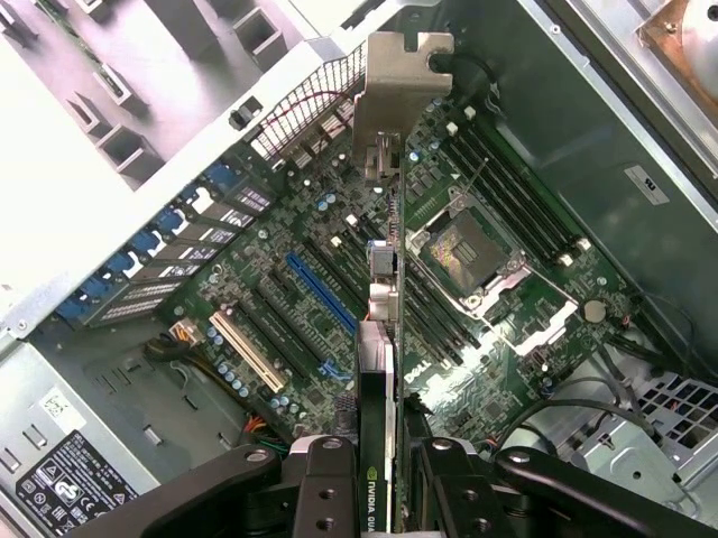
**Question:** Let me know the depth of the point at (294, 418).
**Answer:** Roughly 38.8 centimeters

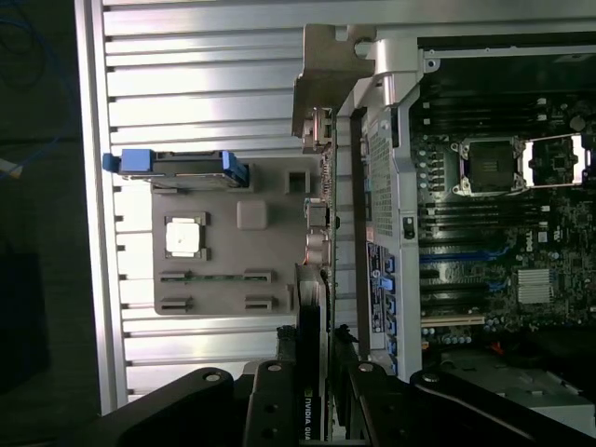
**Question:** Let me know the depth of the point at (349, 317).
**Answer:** Roughly 49.8 centimeters

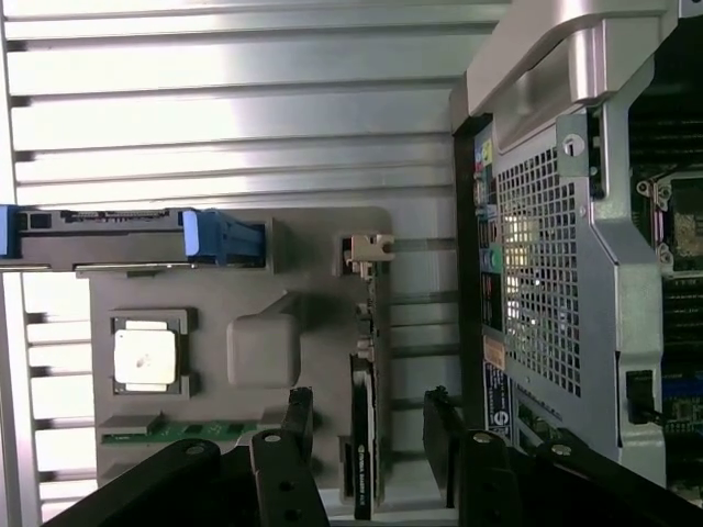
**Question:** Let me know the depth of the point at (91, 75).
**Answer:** Roughly 31.8 centimeters

